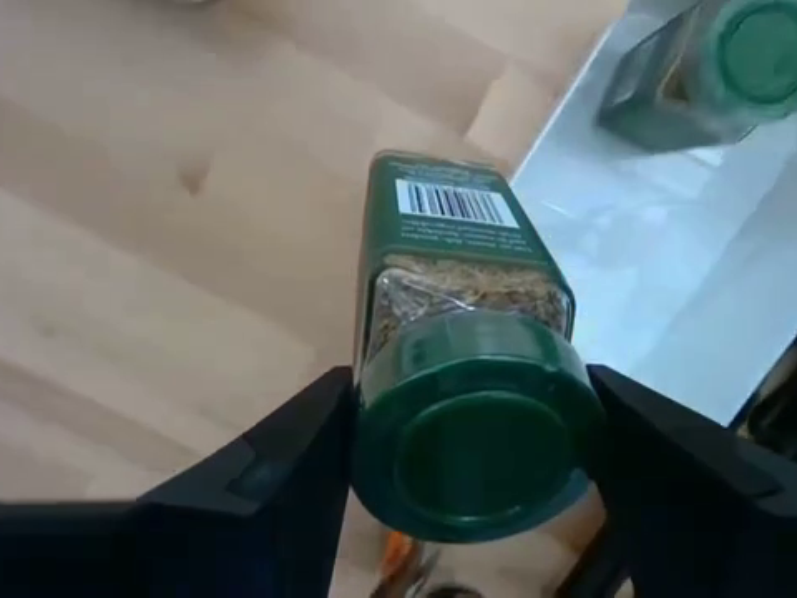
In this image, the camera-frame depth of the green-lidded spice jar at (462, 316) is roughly 9.3 cm.
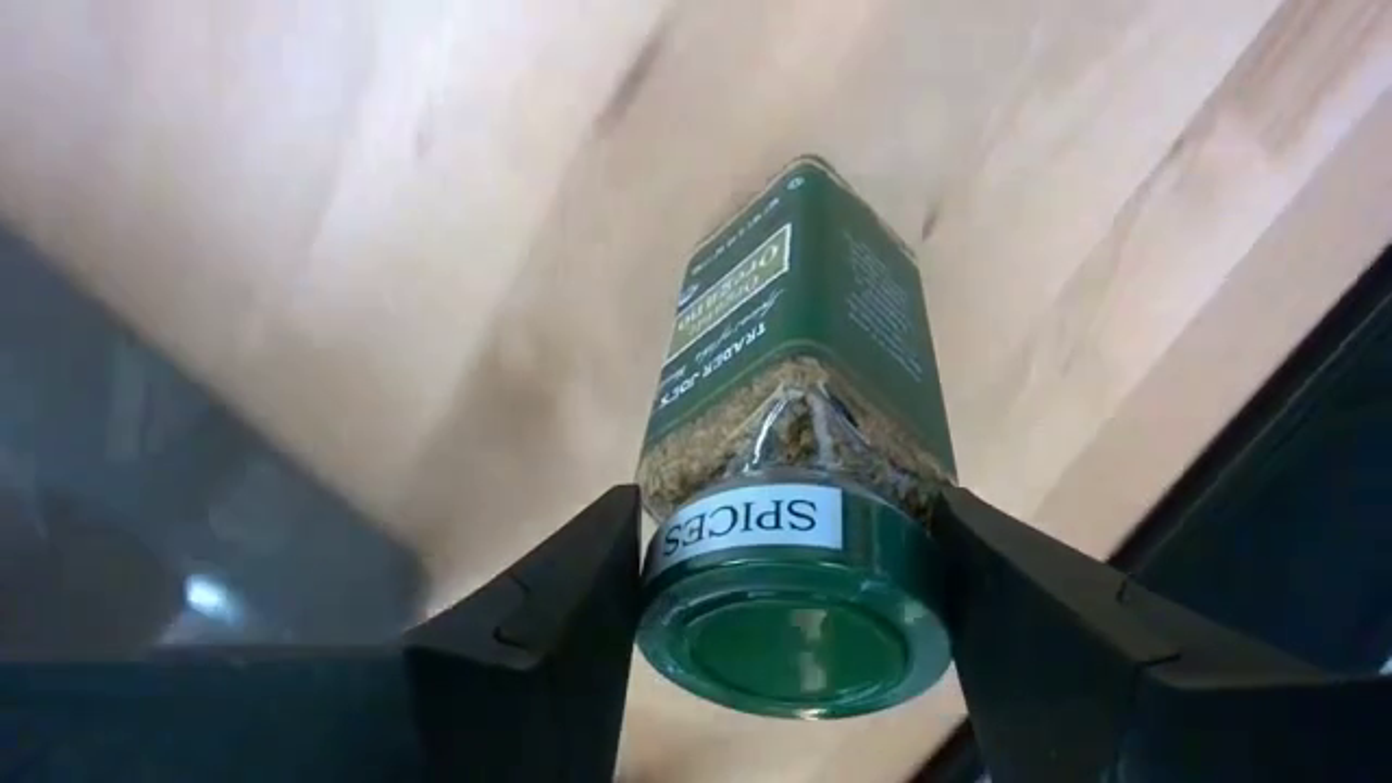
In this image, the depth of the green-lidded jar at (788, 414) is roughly 10.2 cm.
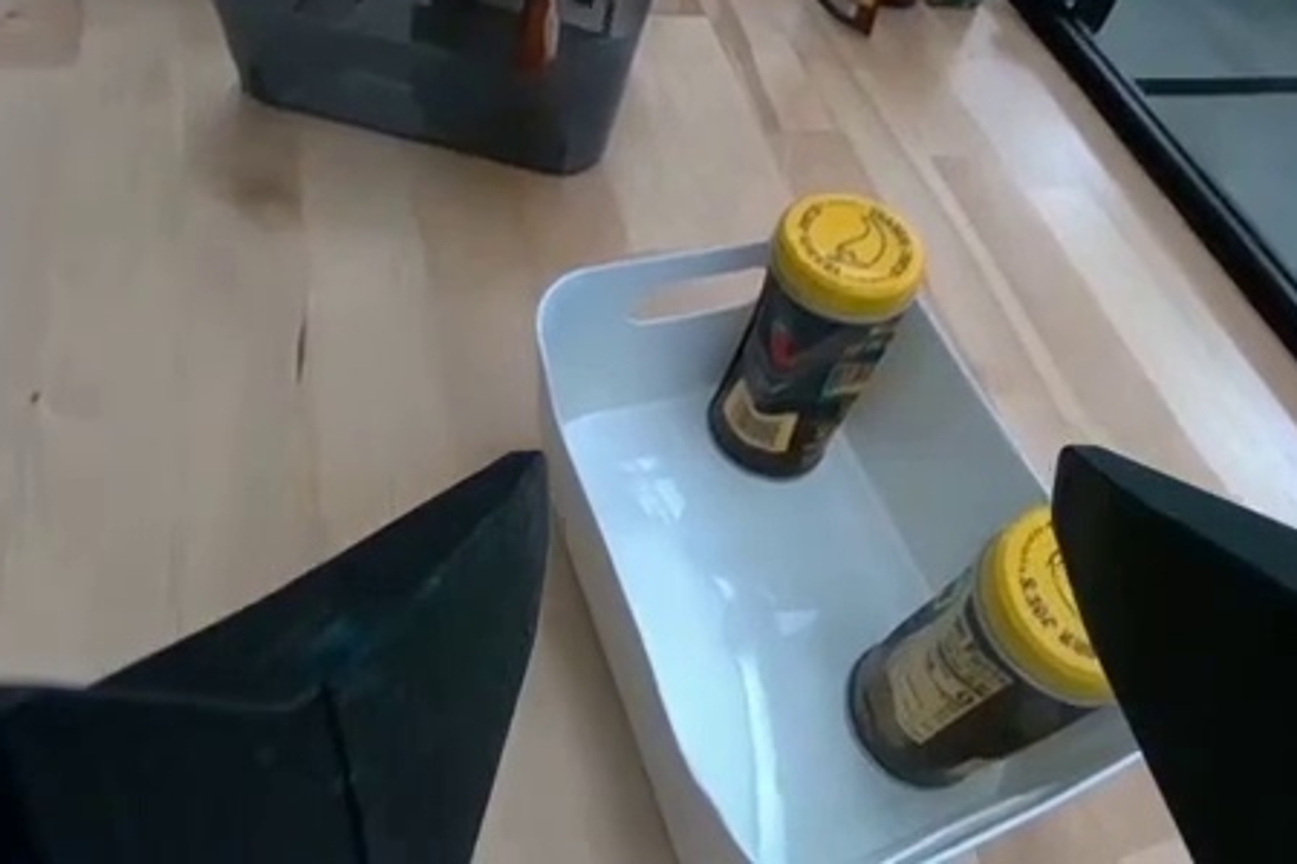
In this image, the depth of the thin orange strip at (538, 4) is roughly 40.7 cm.
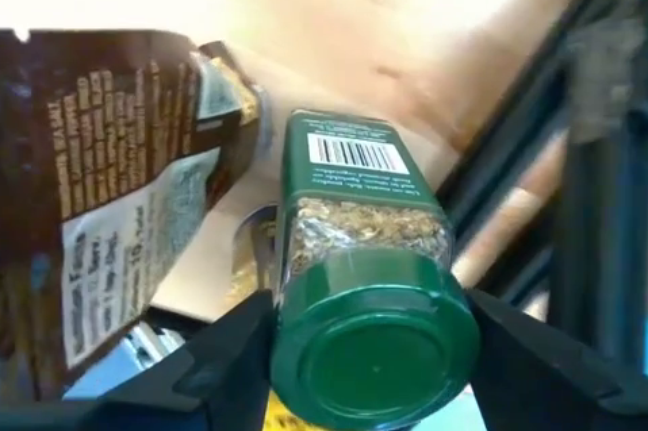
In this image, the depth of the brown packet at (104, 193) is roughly 9.0 cm.
